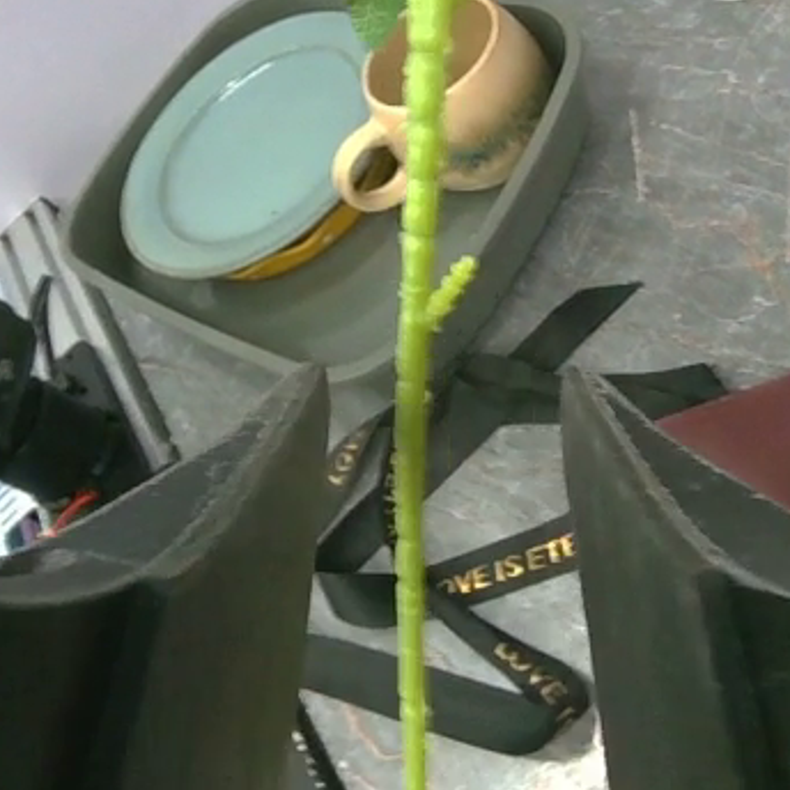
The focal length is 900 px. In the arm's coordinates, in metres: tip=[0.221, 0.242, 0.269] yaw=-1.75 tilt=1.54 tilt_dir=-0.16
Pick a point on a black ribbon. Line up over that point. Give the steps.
Black ribbon: at (494, 389)
Where the gripper would land: (763, 699)
Offset right in the picture ≈ -0.101 m
Offset up in the picture ≈ 0.154 m
Picture right, in the arm's axes = (cos(yaw), sin(yaw)) = (cos(-1.75), sin(-1.75)) = (-0.178, -0.984)
Picture up, in the arm's axes = (-sin(yaw), cos(yaw)) = (0.984, -0.178)
Move = offset right × picture right + offset up × picture up = -0.101 × (-0.178, -0.984) + 0.154 × (0.984, -0.178) = (0.170, 0.072) m
Target = tip + move = (0.221, 0.242) + (0.170, 0.072) = (0.391, 0.314) m
Distance to move = √(0.170² + 0.072²) = 0.185 m
Lined up already (within 0.02 m)? 0.185 ≥ 0.02, so no
